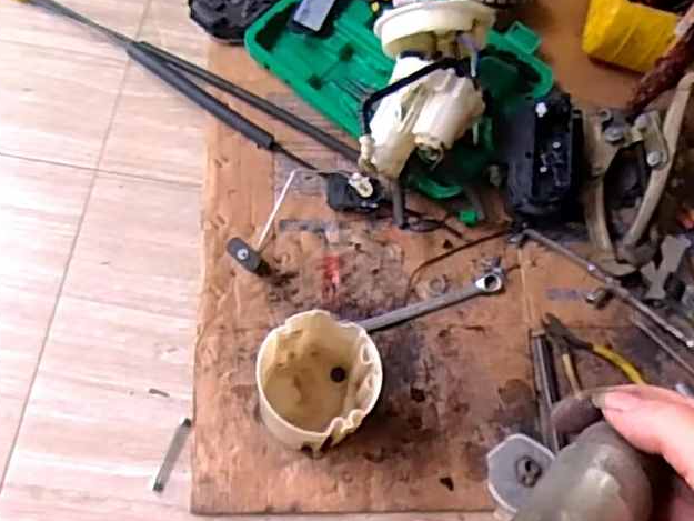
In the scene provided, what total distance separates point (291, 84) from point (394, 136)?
0.16 m

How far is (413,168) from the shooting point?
2.487ft

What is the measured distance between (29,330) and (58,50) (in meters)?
0.34

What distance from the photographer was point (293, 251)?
0.74m

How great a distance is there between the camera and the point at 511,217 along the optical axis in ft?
2.52

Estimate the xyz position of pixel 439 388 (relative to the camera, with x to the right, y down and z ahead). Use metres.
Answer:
(0.089, 0.124, 0.702)

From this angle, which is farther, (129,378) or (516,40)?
(516,40)

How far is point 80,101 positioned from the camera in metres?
0.80

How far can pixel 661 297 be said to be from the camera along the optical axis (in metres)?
0.74

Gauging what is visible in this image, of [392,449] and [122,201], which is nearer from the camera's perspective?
[392,449]

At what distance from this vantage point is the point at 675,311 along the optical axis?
739 mm

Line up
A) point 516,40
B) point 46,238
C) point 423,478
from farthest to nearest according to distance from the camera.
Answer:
1. point 516,40
2. point 46,238
3. point 423,478

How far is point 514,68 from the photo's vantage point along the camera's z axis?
814 mm

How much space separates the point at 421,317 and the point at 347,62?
0.997ft

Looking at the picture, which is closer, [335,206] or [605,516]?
[605,516]

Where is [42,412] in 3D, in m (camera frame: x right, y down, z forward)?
(-0.289, 0.144, 0.671)

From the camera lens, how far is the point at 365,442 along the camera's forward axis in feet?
2.23

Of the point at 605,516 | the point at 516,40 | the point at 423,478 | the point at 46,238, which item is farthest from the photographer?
the point at 516,40

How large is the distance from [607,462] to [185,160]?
606mm

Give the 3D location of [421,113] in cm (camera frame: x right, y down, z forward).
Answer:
(7.1, -14.1, 69.2)

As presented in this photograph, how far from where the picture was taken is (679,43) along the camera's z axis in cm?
72.1

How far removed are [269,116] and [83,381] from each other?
0.34 m

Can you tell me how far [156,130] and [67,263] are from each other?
178mm
